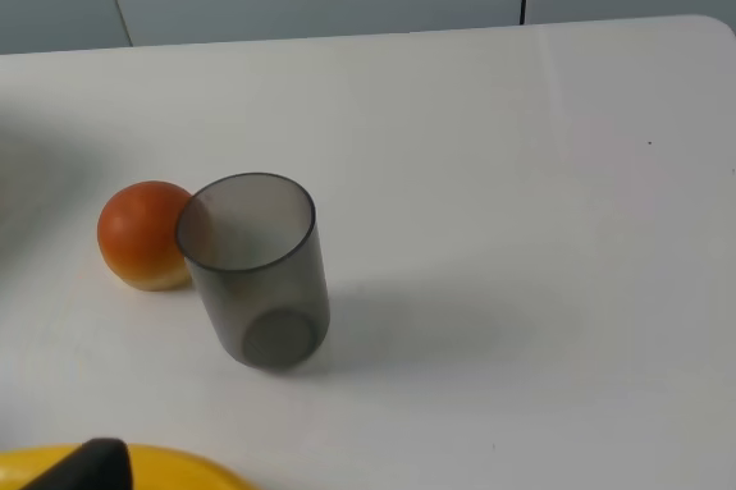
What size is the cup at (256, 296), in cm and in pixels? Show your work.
Physical span: about 11.1 cm
Opposite edges: (239, 174), (267, 370)
Span in the image = sqrt((267 - 239)^2 + (370 - 174)^2) = 198 px
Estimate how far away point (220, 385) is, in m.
0.434
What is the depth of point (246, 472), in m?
0.399
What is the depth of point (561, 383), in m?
0.431
